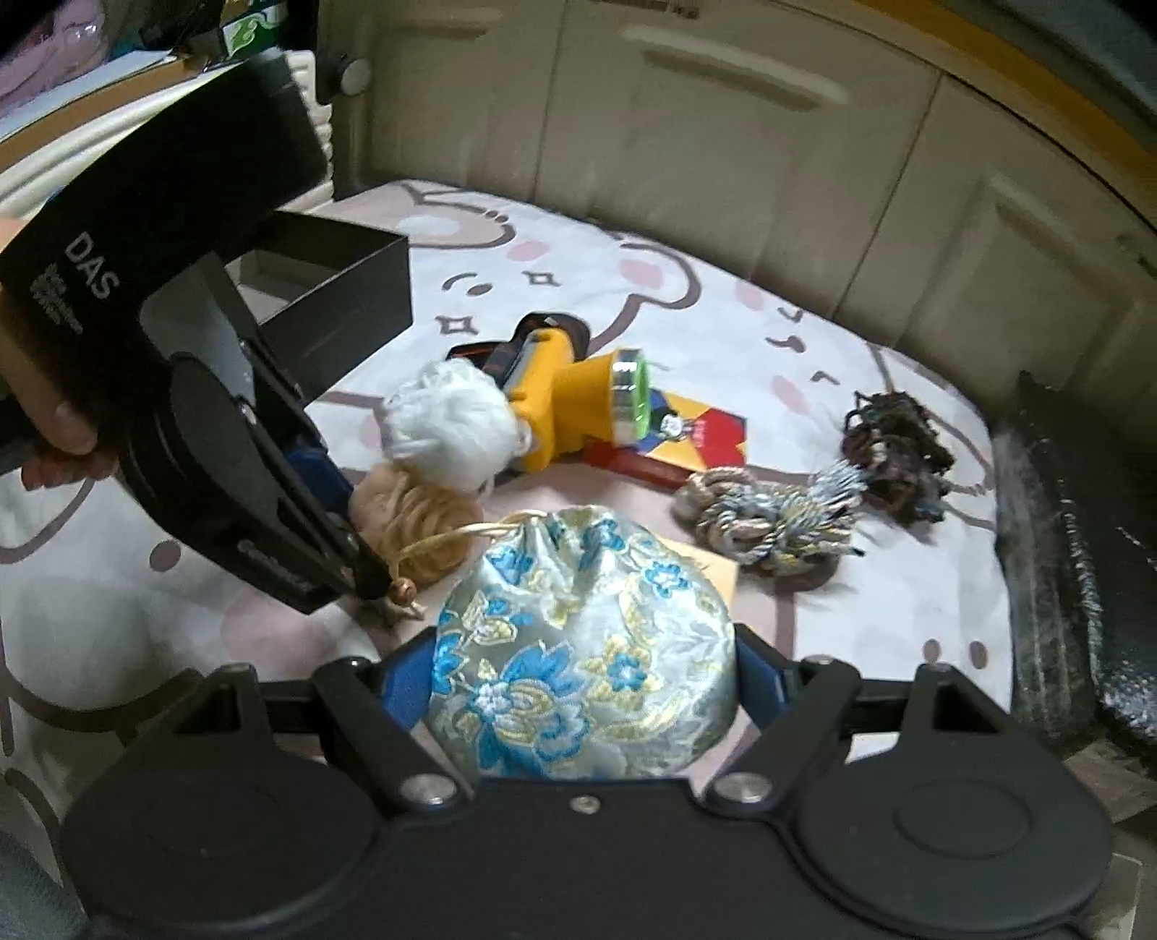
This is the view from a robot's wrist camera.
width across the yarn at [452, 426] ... 5.0 cm.
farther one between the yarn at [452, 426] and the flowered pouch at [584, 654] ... The yarn.
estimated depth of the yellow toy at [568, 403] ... 26.3 cm.
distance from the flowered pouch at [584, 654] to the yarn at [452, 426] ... 12.6 cm.
